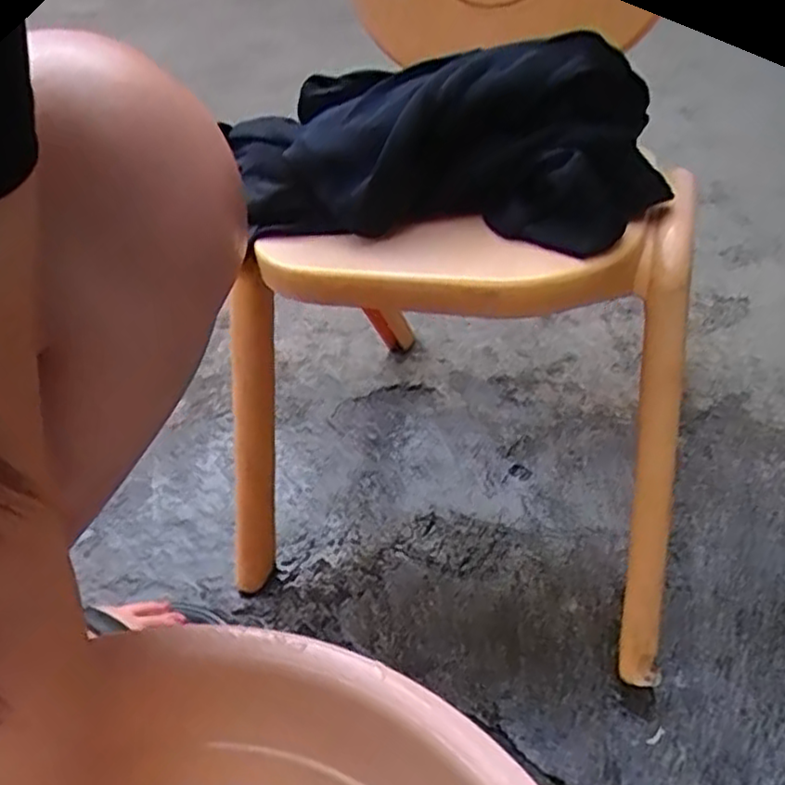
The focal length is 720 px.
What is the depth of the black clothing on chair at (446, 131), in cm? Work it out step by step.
Edges: (240, 180), (649, 114)
Physical size ≈ 26.8 cm
Size in the image = √((649 − 240)² + (180 − 114)²) = 414 px
Depth = focal length × physical size ÷ size in the image = 720 × 26.8 ÷ 414 = 46.6 cm
